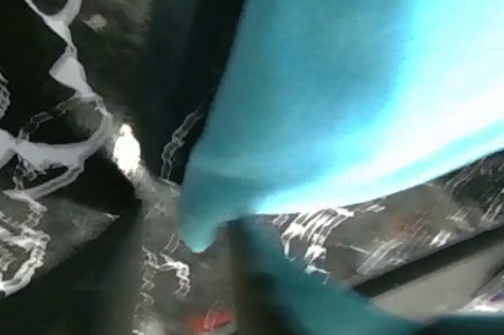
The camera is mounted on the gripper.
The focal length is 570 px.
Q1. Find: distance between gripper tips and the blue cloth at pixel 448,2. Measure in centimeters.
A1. 8.2 centimeters

